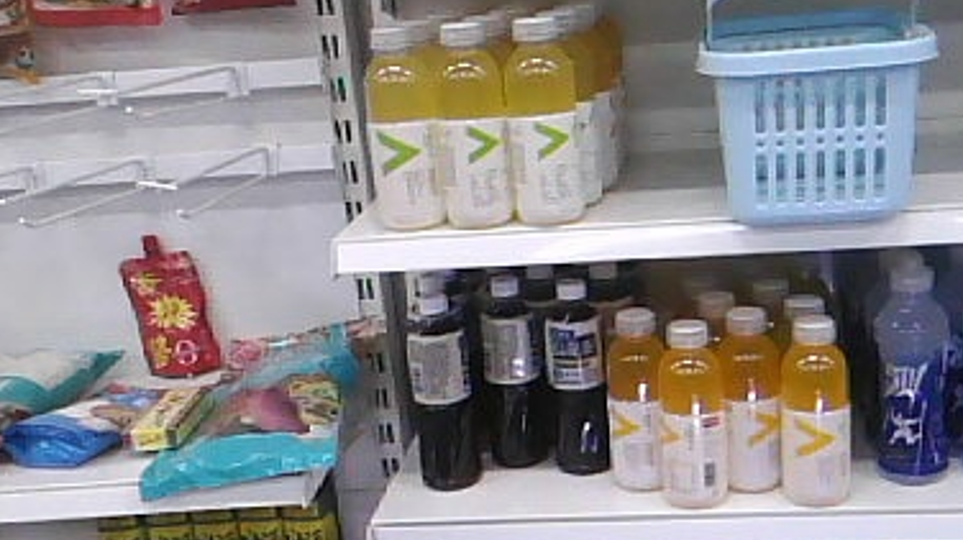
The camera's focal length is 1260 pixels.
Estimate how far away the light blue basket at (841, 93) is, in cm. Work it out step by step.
True size ~ 16.3 cm
Edge pixels: (718, 103), (917, 87)
Size in pixels = sqrt((917 - 718)**2 + (103 - 87)**2) = 200 px
Distance from the camera = focal length * true size / size in pixels = 1260 * 16.3 / 200 = 102.7 cm
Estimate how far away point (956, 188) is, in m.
1.173
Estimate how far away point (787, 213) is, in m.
1.091
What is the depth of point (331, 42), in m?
1.455
